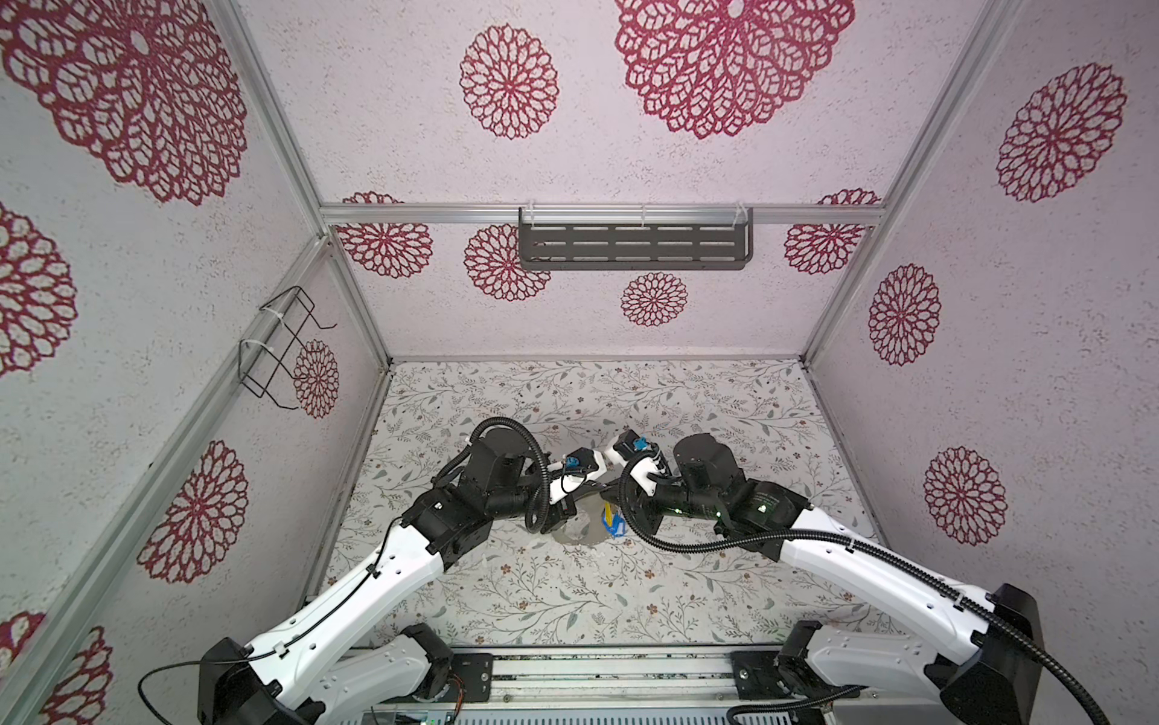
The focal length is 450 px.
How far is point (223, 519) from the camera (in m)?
0.716
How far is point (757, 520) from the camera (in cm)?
52.4
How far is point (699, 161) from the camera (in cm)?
88.6
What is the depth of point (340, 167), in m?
0.888
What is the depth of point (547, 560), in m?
0.889
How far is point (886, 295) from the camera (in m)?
0.990
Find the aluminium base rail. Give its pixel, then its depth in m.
(625, 679), 0.769 m
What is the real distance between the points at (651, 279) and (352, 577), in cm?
90.0
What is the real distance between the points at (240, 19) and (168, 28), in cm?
13.3
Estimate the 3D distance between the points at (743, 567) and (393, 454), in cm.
80.1
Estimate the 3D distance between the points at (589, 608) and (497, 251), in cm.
78.7
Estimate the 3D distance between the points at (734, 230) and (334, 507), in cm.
107.0
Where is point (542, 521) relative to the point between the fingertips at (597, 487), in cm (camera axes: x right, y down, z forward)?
-8.1, 3.7, -5.8
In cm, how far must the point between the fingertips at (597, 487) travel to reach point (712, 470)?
21.2
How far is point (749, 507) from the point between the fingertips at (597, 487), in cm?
23.9
